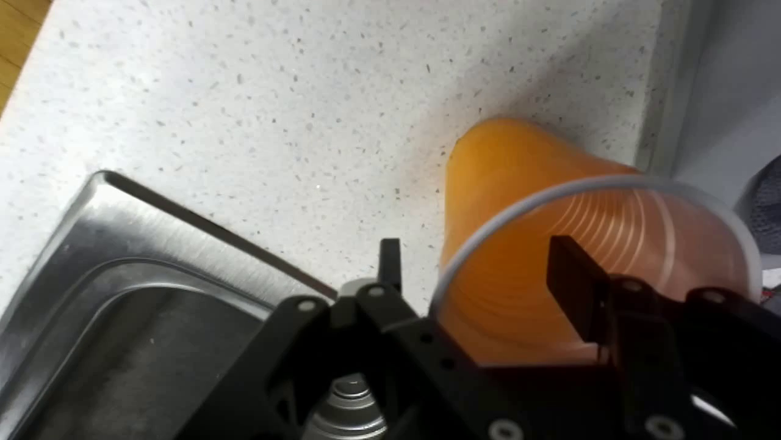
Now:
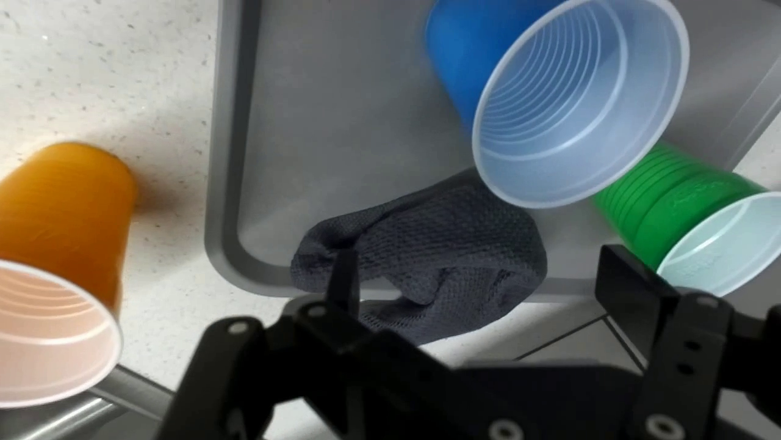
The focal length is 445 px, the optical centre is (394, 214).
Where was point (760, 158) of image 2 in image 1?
out of view
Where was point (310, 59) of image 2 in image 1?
out of view
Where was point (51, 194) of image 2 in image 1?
[566, 149]
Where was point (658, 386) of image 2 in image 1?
on the gripper
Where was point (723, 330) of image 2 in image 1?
on the gripper
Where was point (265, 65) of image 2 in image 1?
out of view
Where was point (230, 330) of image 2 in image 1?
on the gripper
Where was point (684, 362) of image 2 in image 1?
on the gripper
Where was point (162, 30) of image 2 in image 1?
out of view
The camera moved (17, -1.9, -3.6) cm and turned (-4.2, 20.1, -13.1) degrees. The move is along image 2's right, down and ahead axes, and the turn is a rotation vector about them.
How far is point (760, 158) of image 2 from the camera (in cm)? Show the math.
Match in image 1: out of view, so can't triangulate
Depth by eye ≈ 40.8 cm
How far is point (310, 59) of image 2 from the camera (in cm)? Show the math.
Match in image 1: out of view, so can't triangulate
Depth by eye ≈ 25.8 cm
